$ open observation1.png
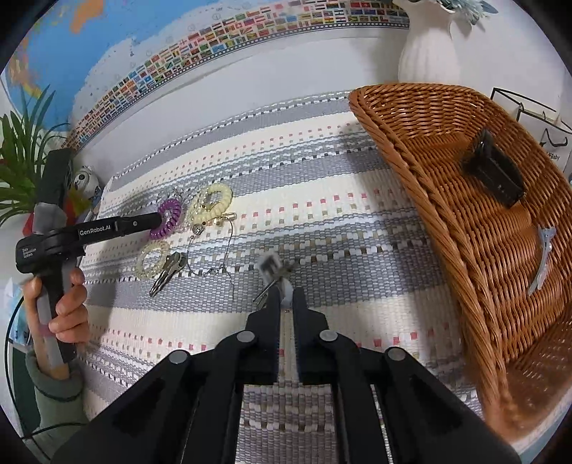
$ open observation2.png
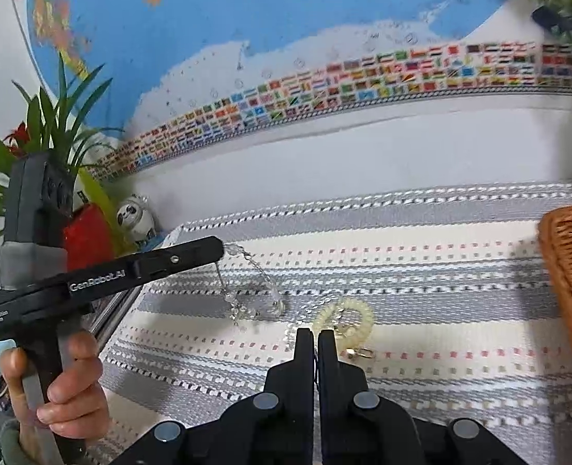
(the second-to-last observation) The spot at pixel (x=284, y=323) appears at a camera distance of 15 cm.
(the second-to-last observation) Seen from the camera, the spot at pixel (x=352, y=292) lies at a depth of 14 cm.
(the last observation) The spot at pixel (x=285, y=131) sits 39 cm from the camera.
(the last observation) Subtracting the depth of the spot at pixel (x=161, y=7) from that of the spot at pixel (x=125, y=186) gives 25 cm.
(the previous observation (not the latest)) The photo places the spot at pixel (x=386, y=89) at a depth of 16 cm.
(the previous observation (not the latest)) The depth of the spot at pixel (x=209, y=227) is 22 cm.
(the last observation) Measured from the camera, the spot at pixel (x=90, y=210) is 43 cm away.
